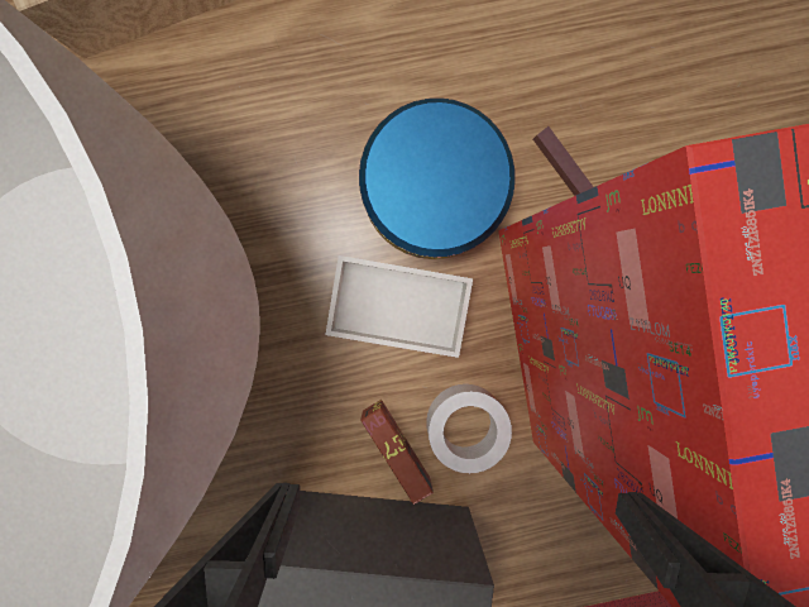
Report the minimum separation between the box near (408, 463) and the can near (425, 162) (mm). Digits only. 91
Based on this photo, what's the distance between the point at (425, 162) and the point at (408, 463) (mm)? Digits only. 170
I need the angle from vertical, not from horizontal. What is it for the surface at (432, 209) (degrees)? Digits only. 90
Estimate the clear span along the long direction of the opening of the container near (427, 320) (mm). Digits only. 73
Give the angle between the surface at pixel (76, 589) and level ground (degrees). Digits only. 81
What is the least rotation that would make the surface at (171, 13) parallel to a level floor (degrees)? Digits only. 90
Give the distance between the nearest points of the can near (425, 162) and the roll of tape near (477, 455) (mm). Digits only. 79
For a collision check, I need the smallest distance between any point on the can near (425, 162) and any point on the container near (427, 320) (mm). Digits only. 7
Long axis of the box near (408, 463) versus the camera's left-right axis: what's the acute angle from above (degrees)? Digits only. 59
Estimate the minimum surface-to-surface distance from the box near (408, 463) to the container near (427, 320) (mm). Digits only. 36
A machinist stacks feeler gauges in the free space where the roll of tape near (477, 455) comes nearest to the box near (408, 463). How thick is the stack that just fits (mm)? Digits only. 13
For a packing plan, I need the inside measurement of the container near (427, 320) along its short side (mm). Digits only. 41
